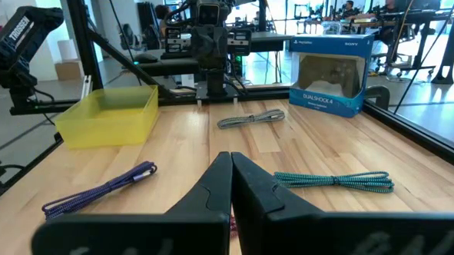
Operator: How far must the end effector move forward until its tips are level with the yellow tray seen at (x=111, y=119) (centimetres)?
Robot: around 37.8 cm
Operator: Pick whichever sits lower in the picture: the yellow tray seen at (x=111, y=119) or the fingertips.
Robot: the fingertips
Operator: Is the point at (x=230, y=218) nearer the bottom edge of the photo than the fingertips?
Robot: yes
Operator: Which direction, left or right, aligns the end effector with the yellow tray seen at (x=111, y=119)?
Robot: left
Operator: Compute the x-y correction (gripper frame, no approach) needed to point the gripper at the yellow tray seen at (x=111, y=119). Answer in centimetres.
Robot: 21.0 cm left; 12.4 cm down
